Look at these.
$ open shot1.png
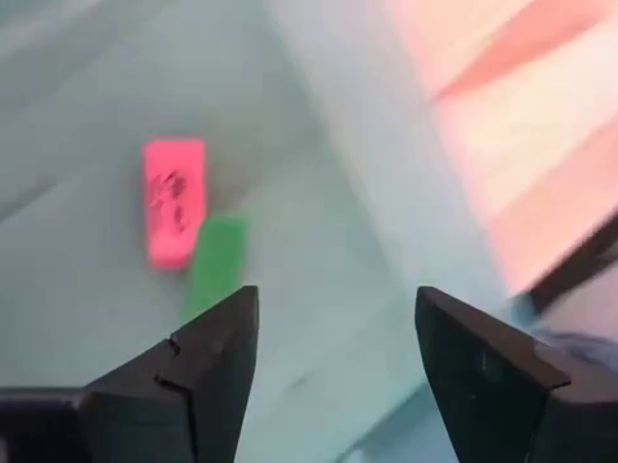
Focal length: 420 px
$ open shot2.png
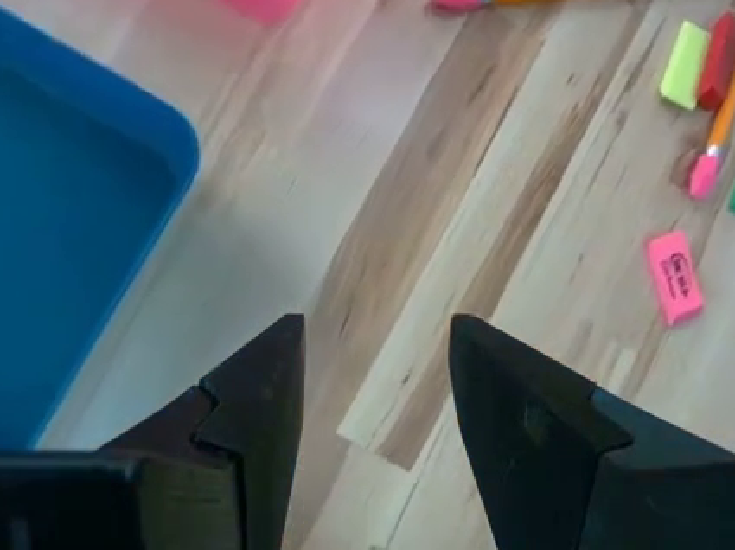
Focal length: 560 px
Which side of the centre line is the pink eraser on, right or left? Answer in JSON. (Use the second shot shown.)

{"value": "right"}

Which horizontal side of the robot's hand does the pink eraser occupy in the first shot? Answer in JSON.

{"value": "left"}

